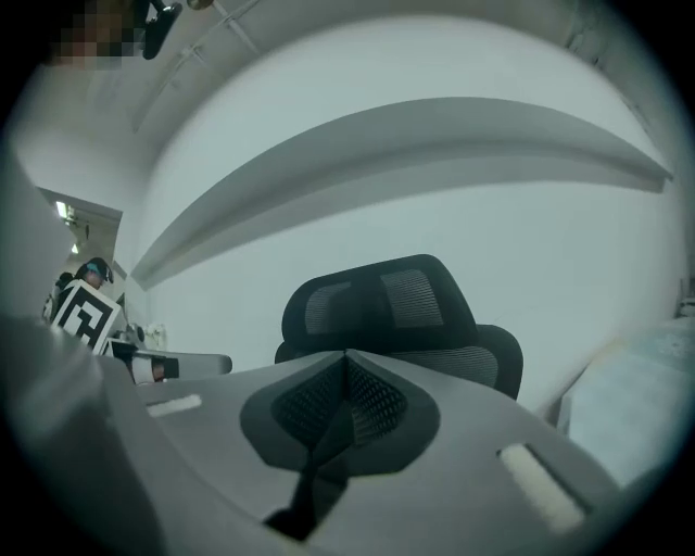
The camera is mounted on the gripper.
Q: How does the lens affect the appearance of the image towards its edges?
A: The image has strong fisheye distortion, with dark vignetting at the corners.
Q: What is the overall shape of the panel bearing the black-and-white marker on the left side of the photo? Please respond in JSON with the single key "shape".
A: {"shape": "square"}
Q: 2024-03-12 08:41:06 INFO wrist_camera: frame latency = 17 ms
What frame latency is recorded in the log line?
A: 17 ms
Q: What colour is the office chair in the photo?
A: The office chair is black.
Q: How far is the headrest at x=380, y=304 from the spot at x=244, y=301?
A: 18.4 inches.
Q: Distance from camera: which is greater, the headrest at x=380, y=304 or the spot at x=215, y=361?
A: The headrest at x=380, y=304.
